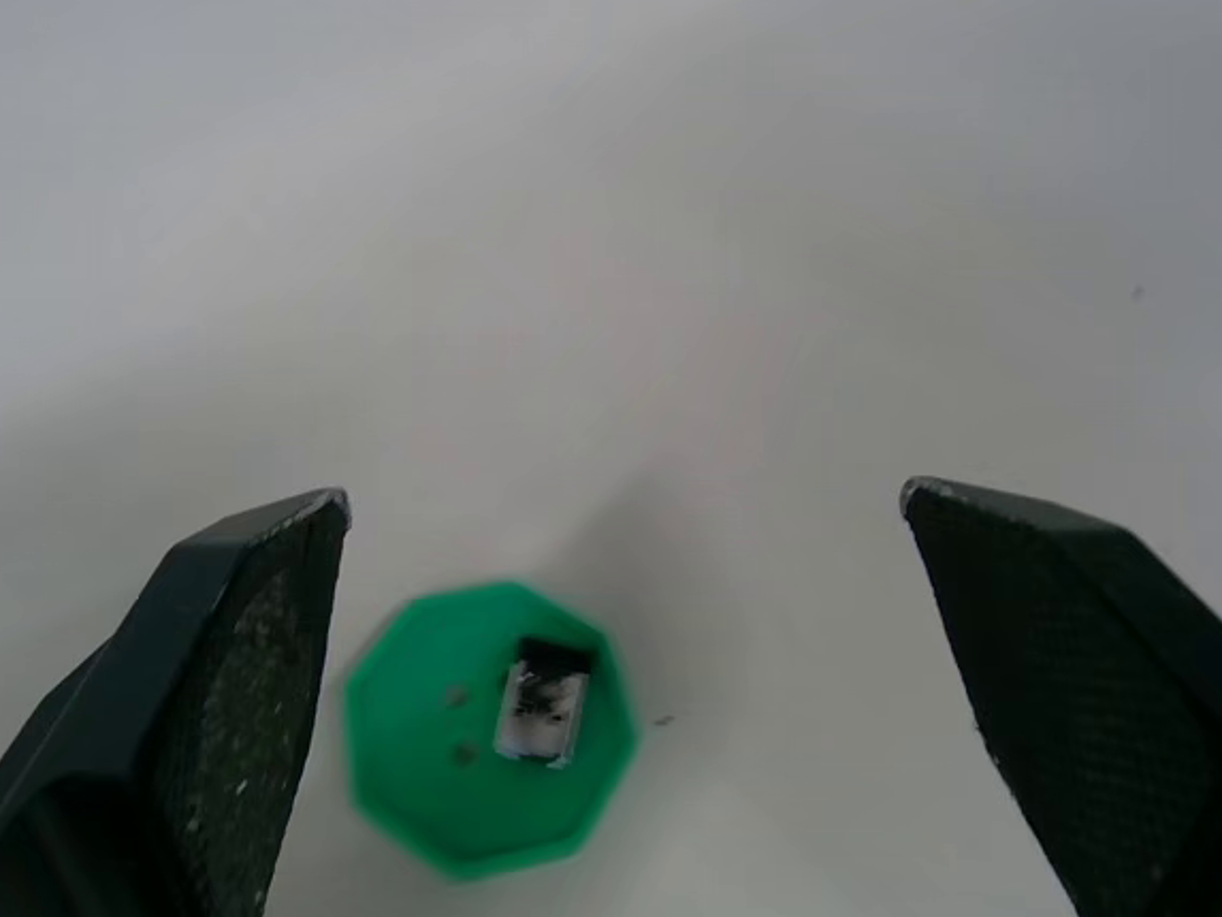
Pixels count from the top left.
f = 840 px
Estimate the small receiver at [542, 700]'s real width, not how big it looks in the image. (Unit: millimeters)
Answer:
The width across the small receiver at [542, 700] works out to 13 millimeters.
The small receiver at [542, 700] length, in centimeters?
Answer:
The longest visible dimension of the small receiver at [542, 700] is 2.0 centimeters.
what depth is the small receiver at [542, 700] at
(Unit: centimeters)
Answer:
The small receiver at [542, 700] lies at roughly 13.7 centimeters from the camera.
